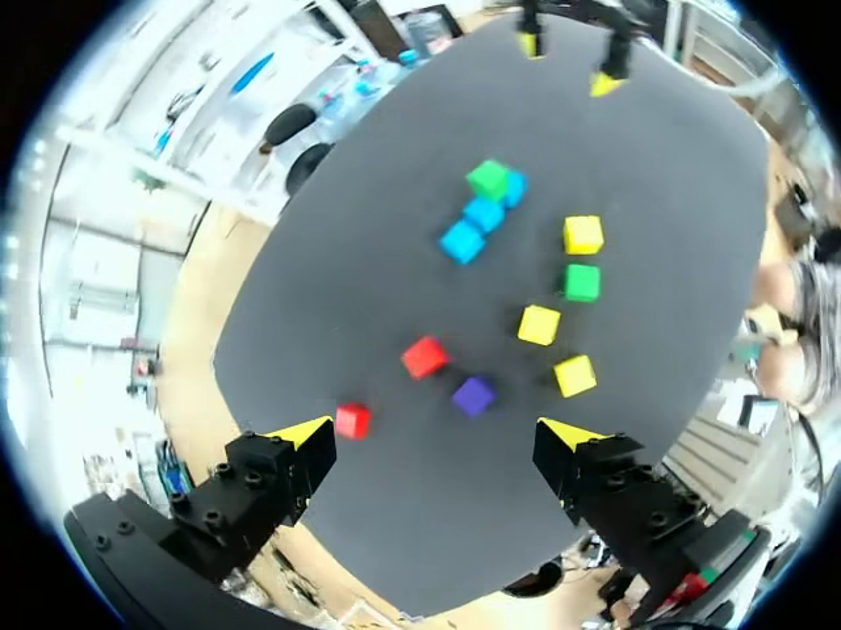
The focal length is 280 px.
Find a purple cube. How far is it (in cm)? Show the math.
Location: (475, 394)
Opposite edges: (462, 384), (486, 407)
Size in the image = √((486 − 462)² + (407 − 384)²) = 33 px
Real size ≈ 3.2 cm
Depth = focal length × real size ÷ size in the image = 280 × 3.2 ÷ 33 = 27.2 cm
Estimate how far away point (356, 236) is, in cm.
36.4
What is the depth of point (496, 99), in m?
0.319
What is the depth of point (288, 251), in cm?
41.4
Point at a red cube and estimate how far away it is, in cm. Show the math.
Location: (425, 357)
Opposite edges: (414, 344), (434, 371)
Size in the image = √((434 − 414)² + (371 − 344)²) = 34 px
Real size ≈ 3.5 cm
Depth = focal length × real size ÷ size in the image = 280 × 3.5 ÷ 34 = 28.8 cm
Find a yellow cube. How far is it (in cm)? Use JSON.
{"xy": [576, 377], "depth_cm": 22.4}
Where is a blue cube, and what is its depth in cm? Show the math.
Location: (463, 242)
Opposite edges: (450, 255), (476, 229)
Size in the image = √((476 − 450)² + (255 − 229)²) = 37 px
Real size ≈ 3.9 cm
Depth = focal length × real size ÷ size in the image = 280 × 3.9 ÷ 37 = 29.5 cm
